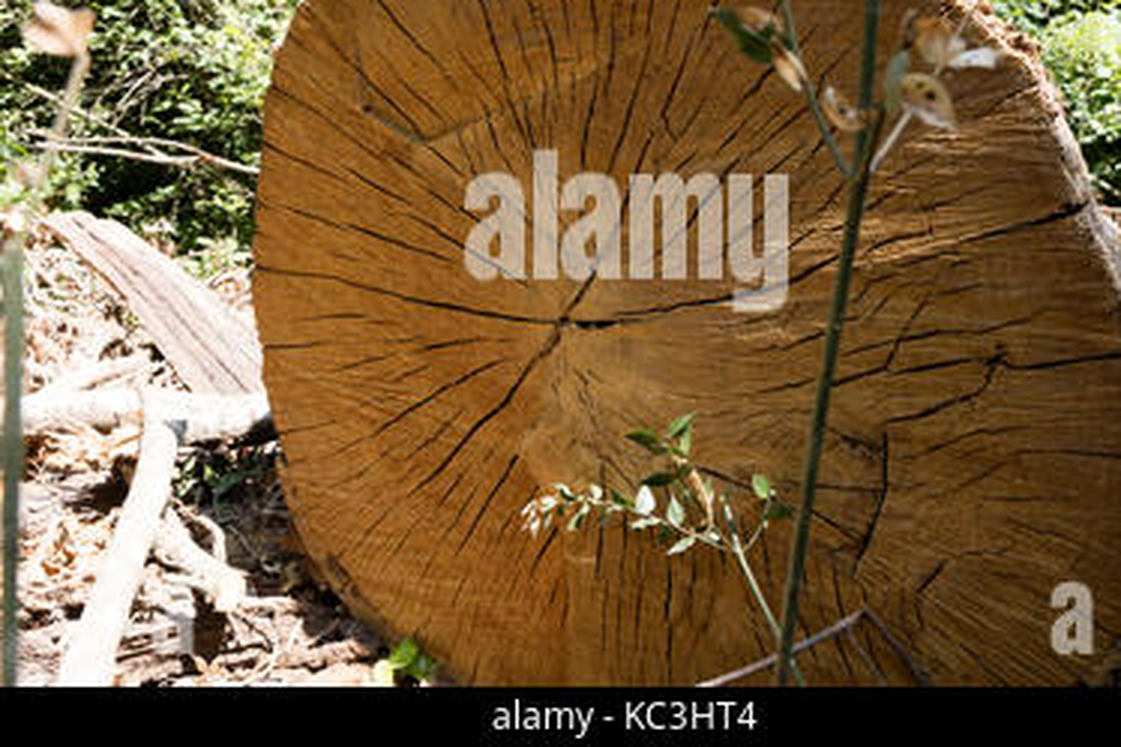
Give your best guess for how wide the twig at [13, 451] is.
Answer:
approx. 1.0 centimetres
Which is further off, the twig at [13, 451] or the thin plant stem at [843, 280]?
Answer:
the thin plant stem
